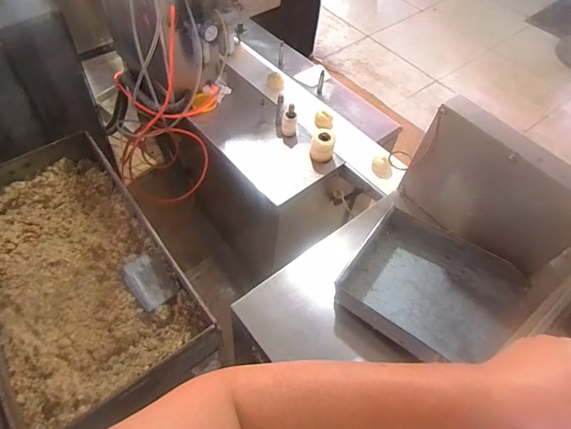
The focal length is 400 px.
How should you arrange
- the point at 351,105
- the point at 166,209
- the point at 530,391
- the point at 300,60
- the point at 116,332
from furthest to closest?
the point at 166,209, the point at 300,60, the point at 351,105, the point at 116,332, the point at 530,391

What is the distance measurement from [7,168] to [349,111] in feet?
3.58

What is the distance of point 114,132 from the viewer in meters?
2.03

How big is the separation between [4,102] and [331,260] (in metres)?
1.27

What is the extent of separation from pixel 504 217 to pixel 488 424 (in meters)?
0.47

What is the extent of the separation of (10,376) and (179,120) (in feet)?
2.74

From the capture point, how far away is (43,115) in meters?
1.55

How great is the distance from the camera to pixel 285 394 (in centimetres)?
32.1

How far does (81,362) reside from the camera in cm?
89.9

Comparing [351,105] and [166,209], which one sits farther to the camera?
[166,209]

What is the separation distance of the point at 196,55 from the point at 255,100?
0.23m

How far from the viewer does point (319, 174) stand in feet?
3.94

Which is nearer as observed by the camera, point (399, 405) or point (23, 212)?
point (399, 405)

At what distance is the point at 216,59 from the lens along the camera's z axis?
131.3cm

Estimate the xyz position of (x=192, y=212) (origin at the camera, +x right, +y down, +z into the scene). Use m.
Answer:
(-0.420, -0.008, 1.789)

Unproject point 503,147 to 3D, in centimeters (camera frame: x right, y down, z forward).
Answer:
(32.4, -10.1, 61.1)

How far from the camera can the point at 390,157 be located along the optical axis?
1237 mm

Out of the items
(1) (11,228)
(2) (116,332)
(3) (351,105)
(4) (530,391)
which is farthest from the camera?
(3) (351,105)

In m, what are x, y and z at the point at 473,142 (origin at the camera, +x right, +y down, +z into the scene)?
(0.297, -0.115, 0.648)

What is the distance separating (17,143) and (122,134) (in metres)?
0.62

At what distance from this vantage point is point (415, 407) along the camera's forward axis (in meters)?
0.31

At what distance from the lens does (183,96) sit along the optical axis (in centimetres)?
130.1

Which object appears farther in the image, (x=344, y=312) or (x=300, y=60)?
(x=300, y=60)
